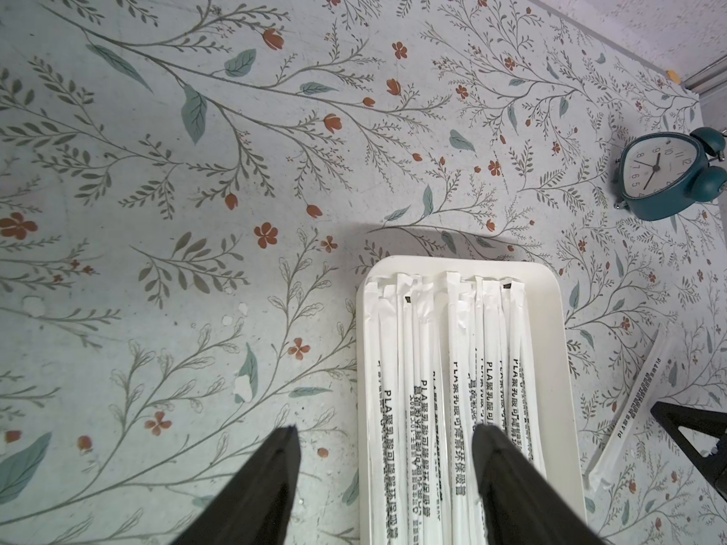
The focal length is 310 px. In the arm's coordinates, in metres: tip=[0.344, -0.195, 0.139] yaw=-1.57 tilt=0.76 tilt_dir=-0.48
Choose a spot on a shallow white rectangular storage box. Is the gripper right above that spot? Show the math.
Shallow white rectangular storage box: pixel (540, 284)
Going straight down, the gripper lands at: (322, 380)
Gap right in the picture: about 0.188 m
Gap up in the picture: about 0.071 m
Picture right, in the arm's axes = (cos(yaw), sin(yaw)) = (cos(-1.57), sin(-1.57)) = (0.001, -1.000)
Picture up, in the arm's axes = (-sin(yaw), cos(yaw)) = (1.000, 0.001)
Move = gap right * picture right + gap up * picture up = 0.188 * (0.001, -1.000) + 0.071 * (1.000, 0.001) = (0.071, -0.188) m
New position = tip + move = (0.344, -0.195) + (0.071, -0.188) = (0.415, -0.383) m
Length of the move = sqrt(0.071^2 + (-0.188)^2) = 0.201 m
Lined up (within 0.02 m)? 0.201 >= 0.02, so no
